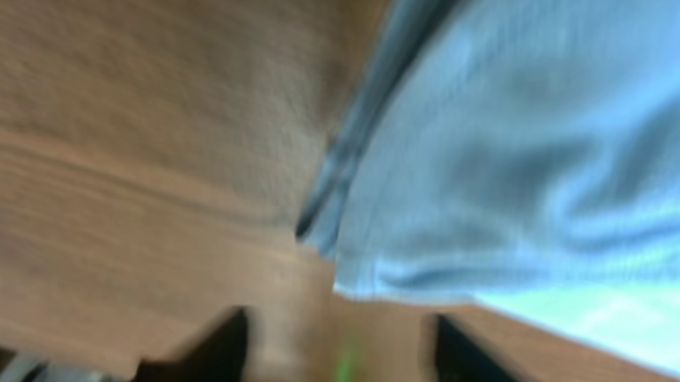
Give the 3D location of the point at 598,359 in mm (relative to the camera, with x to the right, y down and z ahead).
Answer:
(120, 78, 171)

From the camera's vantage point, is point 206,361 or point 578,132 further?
point 578,132

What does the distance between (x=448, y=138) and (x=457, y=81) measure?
0.017 metres

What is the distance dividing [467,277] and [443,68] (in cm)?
7.9

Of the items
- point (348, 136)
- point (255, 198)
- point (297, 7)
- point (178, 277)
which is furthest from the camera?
point (178, 277)

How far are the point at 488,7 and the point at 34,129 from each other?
14.7 cm

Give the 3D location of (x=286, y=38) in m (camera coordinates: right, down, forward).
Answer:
(-0.013, -0.038, 0.094)

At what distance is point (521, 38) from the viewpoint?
84 mm

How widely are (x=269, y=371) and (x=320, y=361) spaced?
44mm

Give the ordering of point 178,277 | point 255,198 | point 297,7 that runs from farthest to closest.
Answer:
point 178,277, point 255,198, point 297,7

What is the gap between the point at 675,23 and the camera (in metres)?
0.077

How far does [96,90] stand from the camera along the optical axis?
0.115 metres

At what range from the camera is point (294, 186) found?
0.421 feet

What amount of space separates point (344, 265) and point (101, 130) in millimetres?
98

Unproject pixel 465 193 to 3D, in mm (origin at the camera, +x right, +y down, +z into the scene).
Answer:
(38, 1, 113)

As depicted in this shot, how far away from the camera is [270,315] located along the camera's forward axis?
0.634 ft

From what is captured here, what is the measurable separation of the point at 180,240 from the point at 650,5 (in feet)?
0.550

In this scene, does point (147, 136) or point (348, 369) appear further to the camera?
point (348, 369)

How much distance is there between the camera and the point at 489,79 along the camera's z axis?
91 mm

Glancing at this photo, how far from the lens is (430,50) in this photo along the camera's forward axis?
89 millimetres

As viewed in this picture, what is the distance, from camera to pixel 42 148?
13.6 cm

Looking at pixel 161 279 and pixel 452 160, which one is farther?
pixel 161 279

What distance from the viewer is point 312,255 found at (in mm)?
153
